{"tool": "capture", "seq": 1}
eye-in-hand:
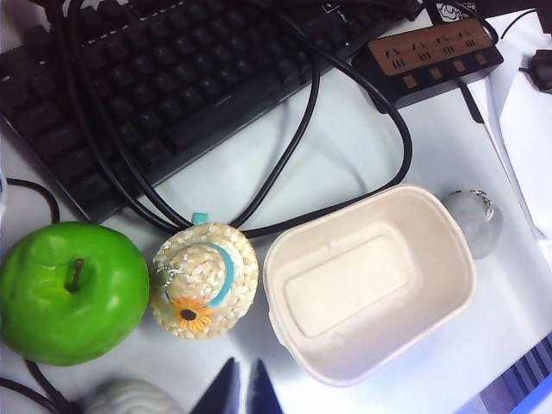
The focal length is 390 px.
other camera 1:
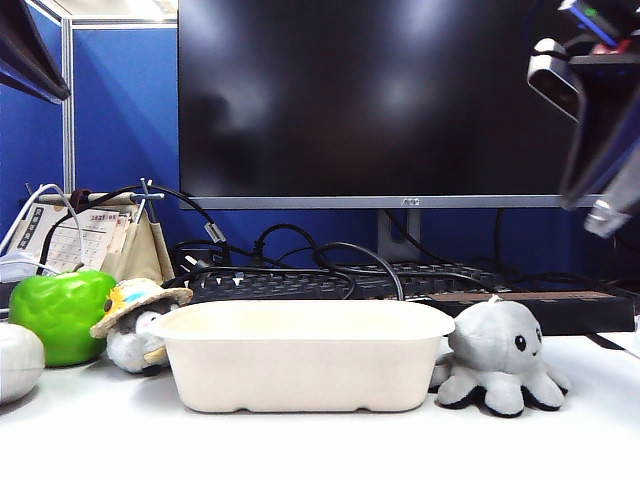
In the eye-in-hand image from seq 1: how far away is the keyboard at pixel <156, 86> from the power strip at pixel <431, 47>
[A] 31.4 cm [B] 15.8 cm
A

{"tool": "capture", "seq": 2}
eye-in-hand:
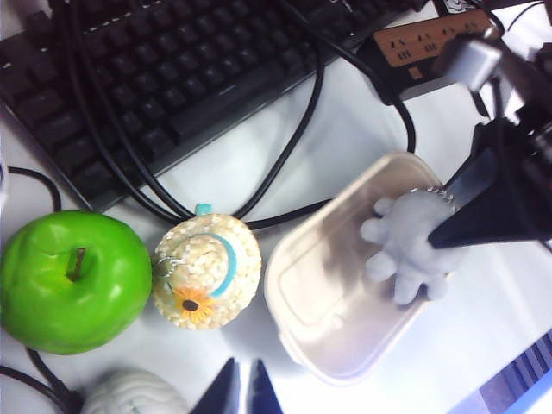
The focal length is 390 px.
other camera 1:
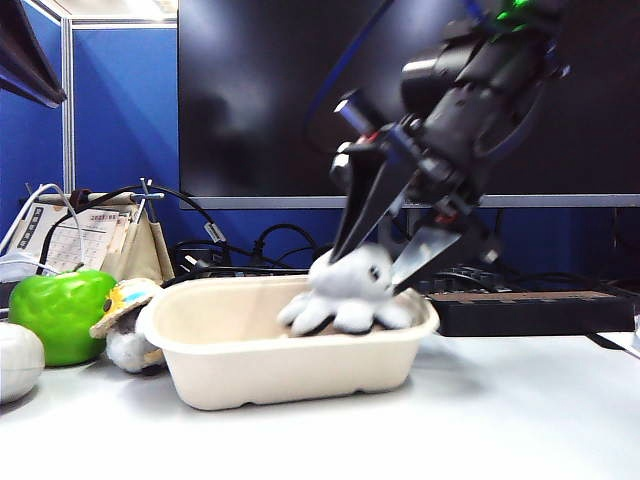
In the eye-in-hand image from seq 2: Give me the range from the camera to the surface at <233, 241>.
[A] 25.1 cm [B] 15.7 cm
A

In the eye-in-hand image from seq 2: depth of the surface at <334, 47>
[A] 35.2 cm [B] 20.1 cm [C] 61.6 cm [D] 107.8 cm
A

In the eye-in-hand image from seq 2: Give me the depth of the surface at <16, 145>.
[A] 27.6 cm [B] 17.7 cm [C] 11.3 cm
A

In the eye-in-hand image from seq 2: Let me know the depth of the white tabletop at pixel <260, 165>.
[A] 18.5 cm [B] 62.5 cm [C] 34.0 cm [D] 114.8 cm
C

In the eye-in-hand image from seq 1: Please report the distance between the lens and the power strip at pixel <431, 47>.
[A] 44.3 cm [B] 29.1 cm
A

